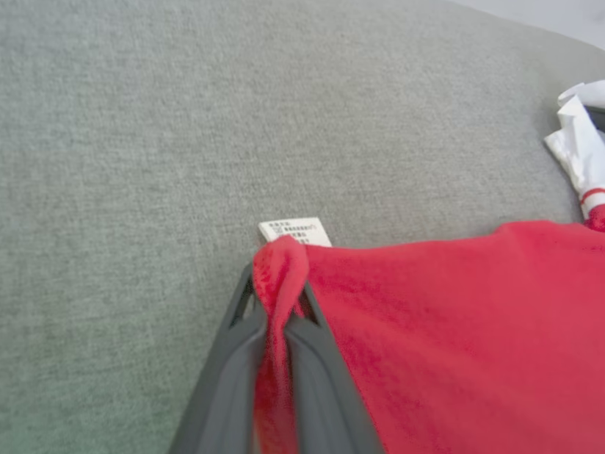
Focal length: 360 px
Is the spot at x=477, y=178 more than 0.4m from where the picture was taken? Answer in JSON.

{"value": false}

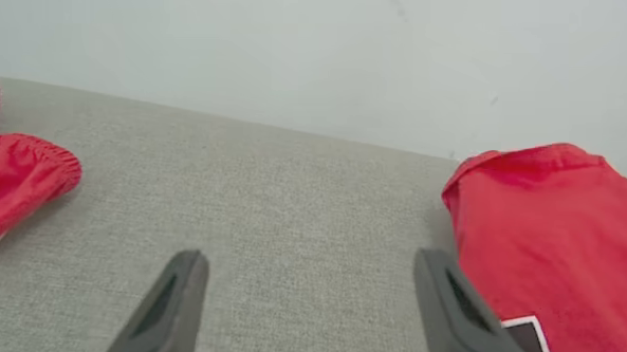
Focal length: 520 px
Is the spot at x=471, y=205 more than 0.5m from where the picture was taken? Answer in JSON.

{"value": false}

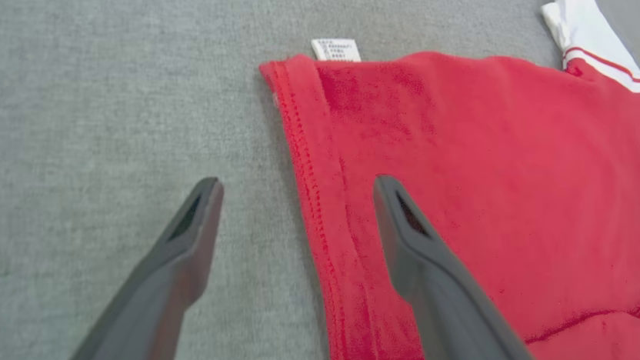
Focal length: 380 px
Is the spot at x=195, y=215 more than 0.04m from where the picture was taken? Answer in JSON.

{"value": true}

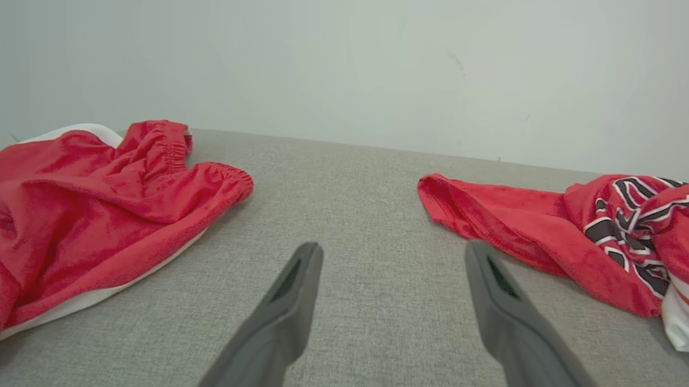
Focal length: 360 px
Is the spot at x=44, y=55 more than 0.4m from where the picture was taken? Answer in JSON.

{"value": true}

